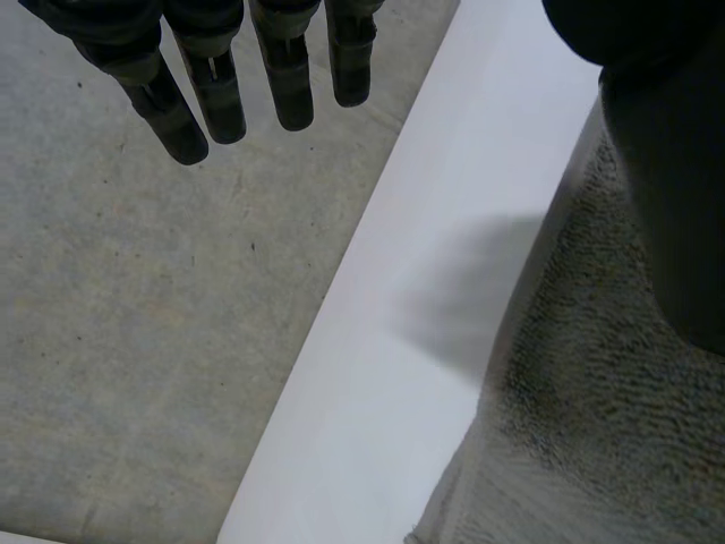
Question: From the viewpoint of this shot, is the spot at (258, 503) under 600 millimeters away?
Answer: yes

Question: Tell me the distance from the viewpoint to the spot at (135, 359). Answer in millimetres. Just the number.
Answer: 474

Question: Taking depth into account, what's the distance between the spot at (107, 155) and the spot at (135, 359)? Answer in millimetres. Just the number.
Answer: 214

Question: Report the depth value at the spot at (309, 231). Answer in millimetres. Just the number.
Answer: 519

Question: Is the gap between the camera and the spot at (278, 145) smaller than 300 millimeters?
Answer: no

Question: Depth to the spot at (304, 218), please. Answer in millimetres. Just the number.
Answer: 515

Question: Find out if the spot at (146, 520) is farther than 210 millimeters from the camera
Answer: yes

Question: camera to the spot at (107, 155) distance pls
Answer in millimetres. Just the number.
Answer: 447

